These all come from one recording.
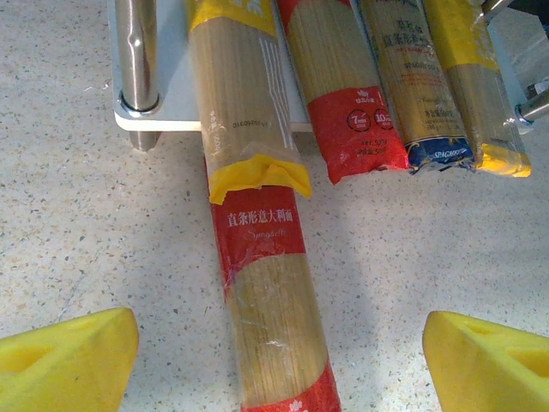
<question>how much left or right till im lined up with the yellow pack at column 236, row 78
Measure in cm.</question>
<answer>Left by 3.4 centimetres.</answer>
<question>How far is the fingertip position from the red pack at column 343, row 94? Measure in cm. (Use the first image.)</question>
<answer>23.6 centimetres.</answer>
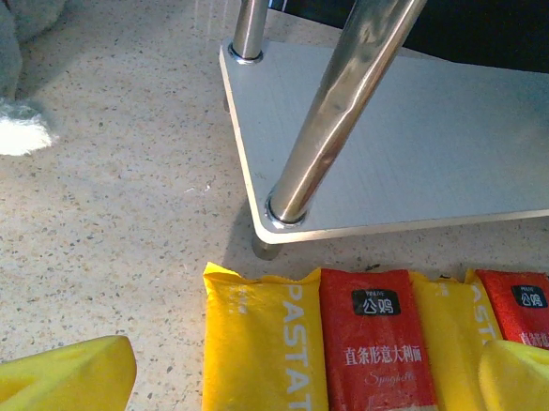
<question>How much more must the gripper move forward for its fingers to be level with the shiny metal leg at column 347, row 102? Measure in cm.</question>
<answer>9.5 centimetres.</answer>
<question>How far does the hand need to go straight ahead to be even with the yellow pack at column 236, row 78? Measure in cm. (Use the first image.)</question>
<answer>20.1 centimetres.</answer>
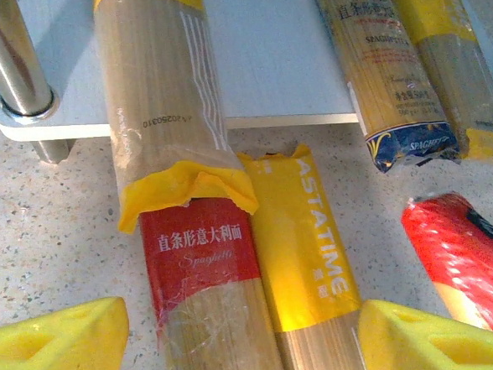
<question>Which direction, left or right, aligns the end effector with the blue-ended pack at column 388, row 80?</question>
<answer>Right.</answer>
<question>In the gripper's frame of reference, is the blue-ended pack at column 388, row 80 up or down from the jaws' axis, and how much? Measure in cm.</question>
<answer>Up by 3.8 centimetres.</answer>
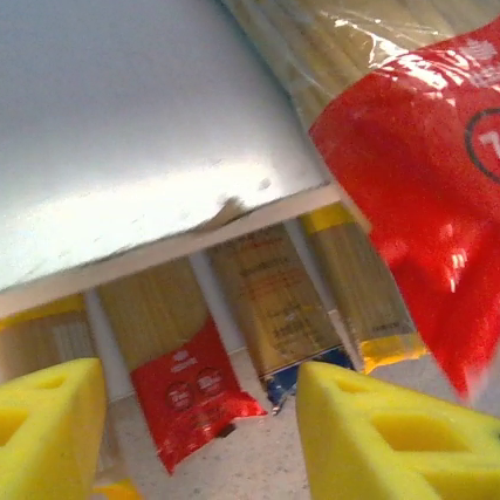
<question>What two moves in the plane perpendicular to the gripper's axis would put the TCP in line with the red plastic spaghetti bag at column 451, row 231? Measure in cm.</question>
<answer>Right by 5.6 centimetres; up by 2.4 centimetres.</answer>
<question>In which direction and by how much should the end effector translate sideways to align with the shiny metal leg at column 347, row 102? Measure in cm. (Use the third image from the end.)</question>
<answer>Right by 1.7 centimetres.</answer>
